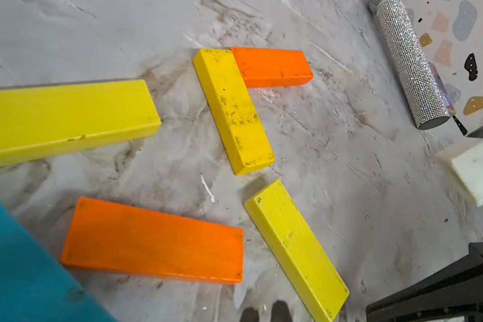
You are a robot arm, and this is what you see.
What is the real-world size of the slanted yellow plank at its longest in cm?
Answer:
8.9 cm
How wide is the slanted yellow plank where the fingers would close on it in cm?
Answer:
3.2 cm
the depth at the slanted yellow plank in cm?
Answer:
19.7 cm
